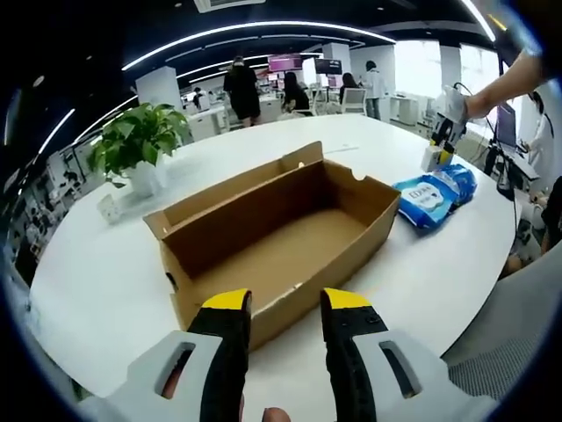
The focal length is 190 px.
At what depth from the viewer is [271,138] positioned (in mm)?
751

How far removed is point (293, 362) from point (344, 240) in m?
0.19

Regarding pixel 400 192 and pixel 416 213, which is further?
pixel 416 213

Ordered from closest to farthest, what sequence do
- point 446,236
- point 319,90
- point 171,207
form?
point 446,236, point 171,207, point 319,90

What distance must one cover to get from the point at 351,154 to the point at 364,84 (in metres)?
3.69

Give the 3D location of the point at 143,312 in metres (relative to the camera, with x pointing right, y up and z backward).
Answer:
(-0.231, -0.165, -0.194)

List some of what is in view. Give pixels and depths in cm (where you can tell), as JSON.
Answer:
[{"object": "blue wipes pack", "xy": [436, 187], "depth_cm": 31.0}, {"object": "open shoe box", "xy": [281, 230], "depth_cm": 31.2}, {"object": "potted plant", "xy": [133, 145], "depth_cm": 34.9}, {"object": "white table", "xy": [88, 264]}]

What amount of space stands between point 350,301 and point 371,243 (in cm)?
13.9

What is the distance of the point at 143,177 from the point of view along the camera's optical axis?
44.3 cm

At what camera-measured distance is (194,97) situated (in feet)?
13.88

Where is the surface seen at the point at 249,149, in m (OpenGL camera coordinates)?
(-0.146, 0.232, -0.677)

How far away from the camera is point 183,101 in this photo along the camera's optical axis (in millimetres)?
4224

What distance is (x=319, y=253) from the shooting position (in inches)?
10.44

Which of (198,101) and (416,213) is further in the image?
(198,101)

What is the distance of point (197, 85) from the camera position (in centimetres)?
451.4

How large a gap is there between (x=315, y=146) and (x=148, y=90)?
5.82 metres

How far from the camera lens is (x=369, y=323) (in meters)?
0.07

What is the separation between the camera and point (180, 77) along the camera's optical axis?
4.10 meters
